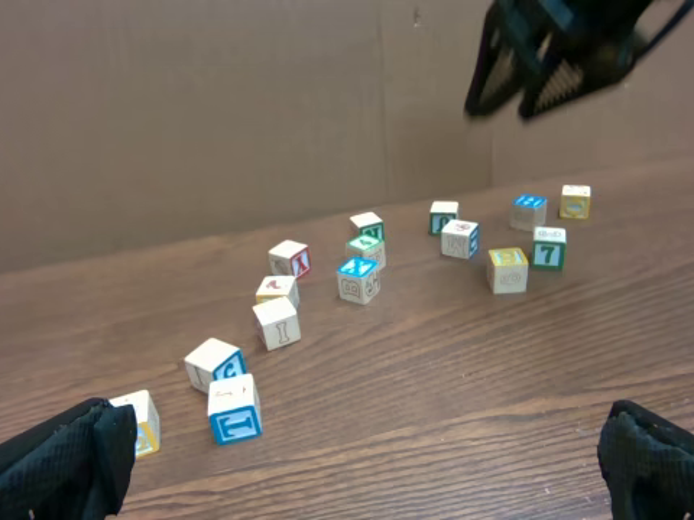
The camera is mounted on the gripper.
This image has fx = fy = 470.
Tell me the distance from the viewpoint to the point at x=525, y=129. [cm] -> Close to 63.8 cm.
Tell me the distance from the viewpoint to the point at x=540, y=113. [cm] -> Close to 39.4 cm.
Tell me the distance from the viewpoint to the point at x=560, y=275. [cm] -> Close to 44.7 cm.
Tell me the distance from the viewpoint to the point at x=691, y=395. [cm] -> Close to 30.6 cm.
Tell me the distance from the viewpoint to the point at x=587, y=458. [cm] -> Close to 27.3 cm.
